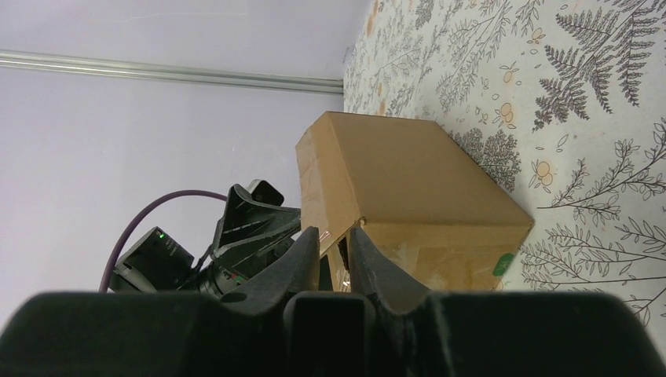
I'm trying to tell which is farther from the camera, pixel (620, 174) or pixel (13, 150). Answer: pixel (13, 150)
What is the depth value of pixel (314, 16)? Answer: 70.7 cm
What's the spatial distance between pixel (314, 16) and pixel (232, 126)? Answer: 35.0 cm
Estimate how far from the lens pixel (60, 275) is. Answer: 74.5 cm
